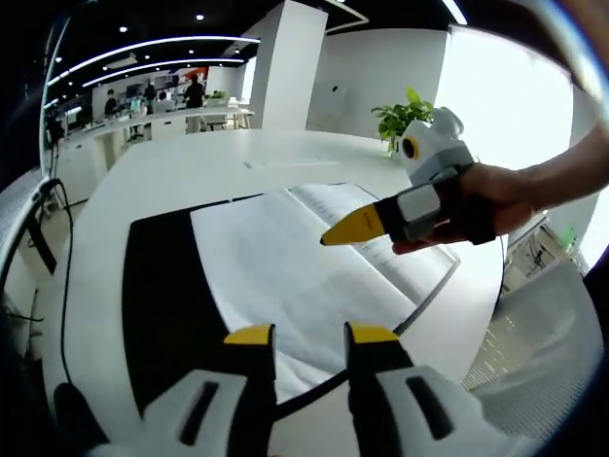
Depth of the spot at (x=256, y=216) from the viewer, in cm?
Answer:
30.6 centimetres.
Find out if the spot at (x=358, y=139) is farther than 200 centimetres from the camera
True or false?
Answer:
False.
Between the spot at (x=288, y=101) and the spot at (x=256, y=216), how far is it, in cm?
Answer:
283.1 centimetres.
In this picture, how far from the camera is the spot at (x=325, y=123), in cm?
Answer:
321.4 centimetres.
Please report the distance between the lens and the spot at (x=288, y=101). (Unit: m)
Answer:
2.502 metres.
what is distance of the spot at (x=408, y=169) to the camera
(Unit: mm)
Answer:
204 millimetres.
